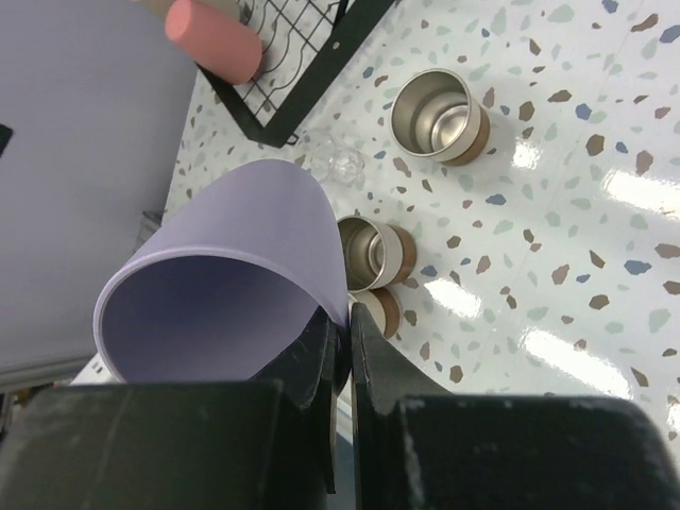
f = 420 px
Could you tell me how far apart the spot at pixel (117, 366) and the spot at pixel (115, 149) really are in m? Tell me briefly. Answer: approx 0.680 m
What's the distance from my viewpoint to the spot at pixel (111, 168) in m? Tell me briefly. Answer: Around 0.695 m.
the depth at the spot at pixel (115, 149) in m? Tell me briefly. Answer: Looks like 0.688 m.
